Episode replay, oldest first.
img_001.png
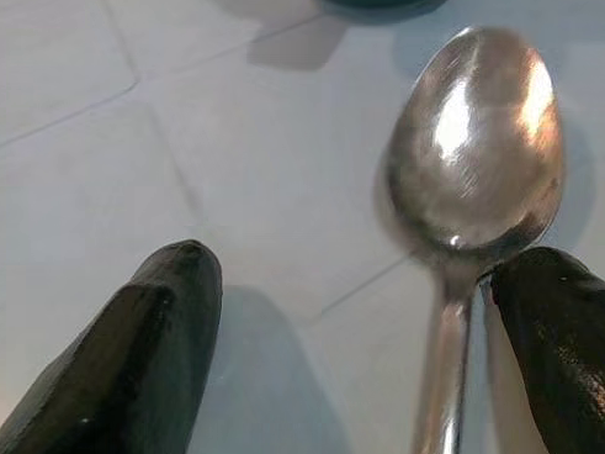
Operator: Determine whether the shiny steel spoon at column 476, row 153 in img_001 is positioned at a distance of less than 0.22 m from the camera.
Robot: Yes
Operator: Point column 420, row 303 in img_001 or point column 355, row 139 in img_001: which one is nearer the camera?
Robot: point column 420, row 303 in img_001
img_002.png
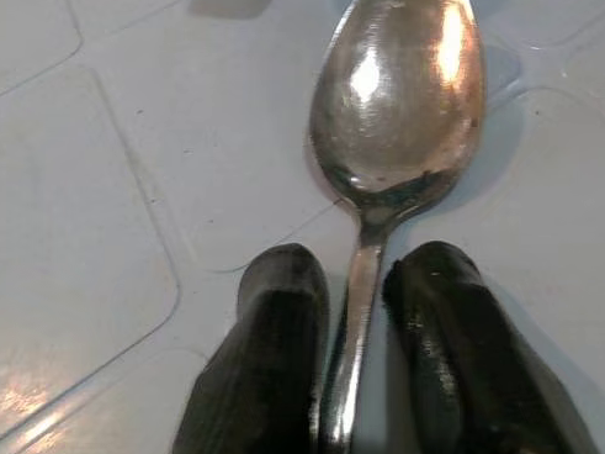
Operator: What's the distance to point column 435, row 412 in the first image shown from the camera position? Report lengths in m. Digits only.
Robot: 0.084
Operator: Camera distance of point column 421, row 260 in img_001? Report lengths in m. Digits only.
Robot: 0.106
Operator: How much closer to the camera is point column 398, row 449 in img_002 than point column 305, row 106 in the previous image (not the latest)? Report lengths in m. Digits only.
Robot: 0.066
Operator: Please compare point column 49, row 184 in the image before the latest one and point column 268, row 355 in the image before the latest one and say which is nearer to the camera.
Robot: point column 268, row 355 in the image before the latest one
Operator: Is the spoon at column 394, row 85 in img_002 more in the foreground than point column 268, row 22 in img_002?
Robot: Yes
